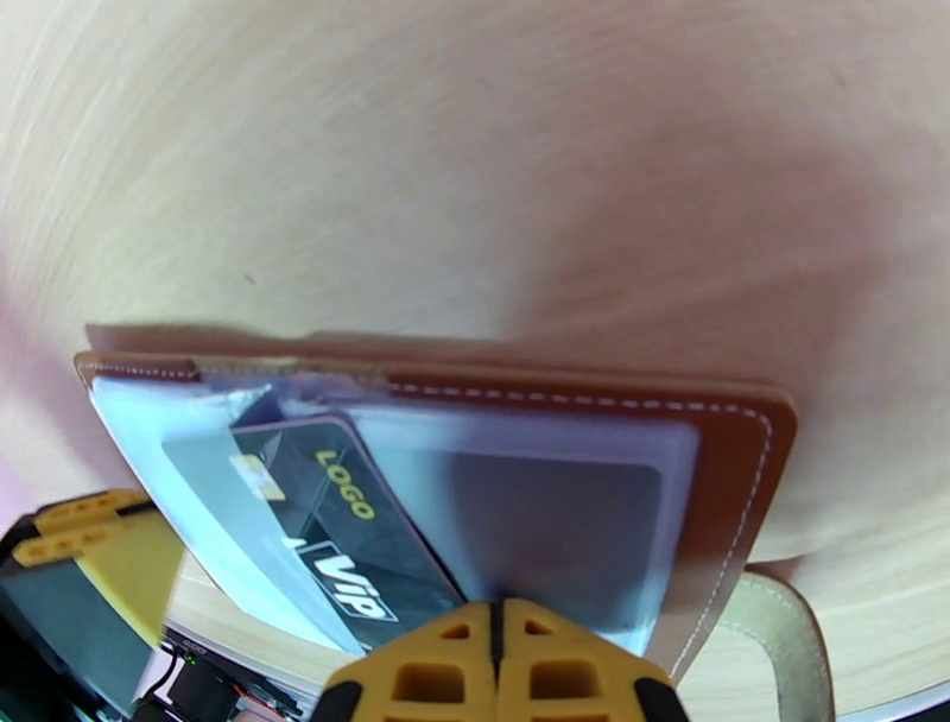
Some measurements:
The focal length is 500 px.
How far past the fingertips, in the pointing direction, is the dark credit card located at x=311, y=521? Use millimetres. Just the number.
8
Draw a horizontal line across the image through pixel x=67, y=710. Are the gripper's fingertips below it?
no
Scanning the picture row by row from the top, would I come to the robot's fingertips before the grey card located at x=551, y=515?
no
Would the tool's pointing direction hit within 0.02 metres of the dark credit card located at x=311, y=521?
no
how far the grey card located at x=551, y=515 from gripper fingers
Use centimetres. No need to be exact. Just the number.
3
